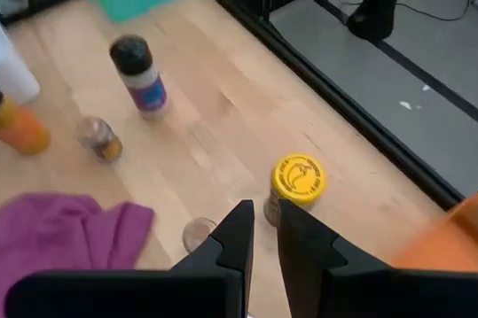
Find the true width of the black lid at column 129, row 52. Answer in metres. 0.042 metres
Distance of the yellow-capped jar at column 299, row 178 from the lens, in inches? 10.1 inches
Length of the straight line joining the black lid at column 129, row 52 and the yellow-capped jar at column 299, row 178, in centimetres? 23.2 centimetres
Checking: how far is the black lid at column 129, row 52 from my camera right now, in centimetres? 32.0 centimetres
